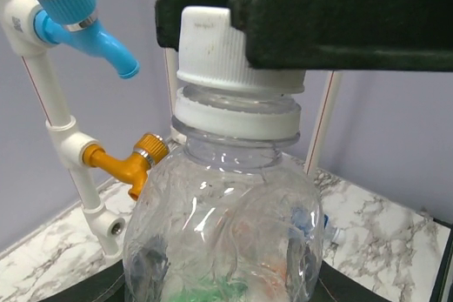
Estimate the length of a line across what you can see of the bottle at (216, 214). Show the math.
Actual span ≈ 5.3 cm
Endpoints: (140, 195), (322, 242)
Span in pixels = √((322 − 140)² + (242 − 195)²) = 188 px
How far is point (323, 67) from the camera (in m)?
0.063
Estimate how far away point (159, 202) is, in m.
0.087
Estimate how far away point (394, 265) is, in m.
0.691
